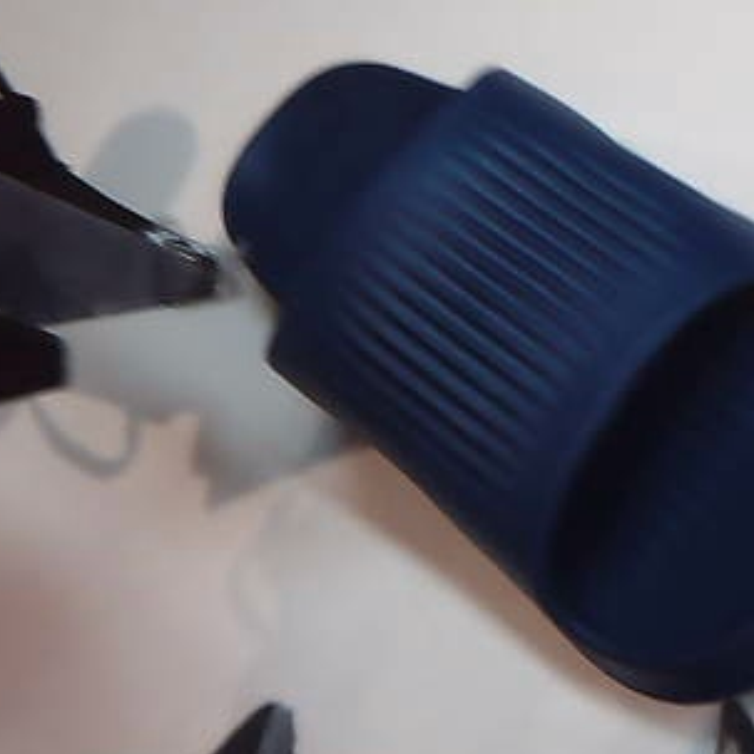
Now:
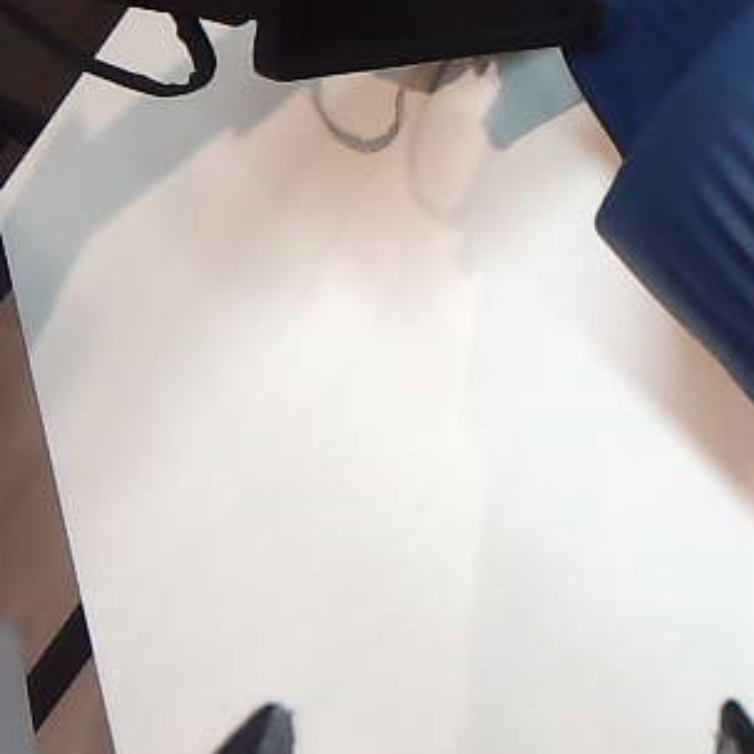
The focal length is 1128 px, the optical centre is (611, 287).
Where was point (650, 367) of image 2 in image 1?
[328, 476]
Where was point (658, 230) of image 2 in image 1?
[313, 352]
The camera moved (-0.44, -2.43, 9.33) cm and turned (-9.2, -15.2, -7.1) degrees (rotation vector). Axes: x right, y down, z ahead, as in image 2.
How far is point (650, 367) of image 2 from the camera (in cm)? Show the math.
In image 1: (328, 476)
Lens distortion: small
With the camera's turn undone = (328, 476) rotated by (9.2, 15.2, 7.1) degrees = (625, 273)
Shift in y = 273 - 367 = -94 px
Pixels from centre = 273 - 287 = -14 px
Depth = (focal length * move down - pixels from centre * move ahead) / shift = (1128 * (-2.43) - (-14) * 9.33) / (-94) = (-2741.04 - (-130.62)) / (-94) = -2610.42 / (-94) = 27.8 cm
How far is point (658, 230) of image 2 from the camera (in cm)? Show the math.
In image 1: (313, 352)
Lens distortion: small
With the camera's turn undone = (313, 352) rotated by (9.2, 15.2, 7.1) degrees = (624, 153)
Shift in y = 153 - 230 = -77 px
Pixels from centre = 153 - 287 = -134 px
Depth = (focal length * move down - pixels from centre * move ahead) / shift = (1128 * (-2.43) - (-134) * 9.33) / (-77) = (-2741.04 - (-1250.22)) / (-77) = -1490.82 / (-77) = 19.4 cm
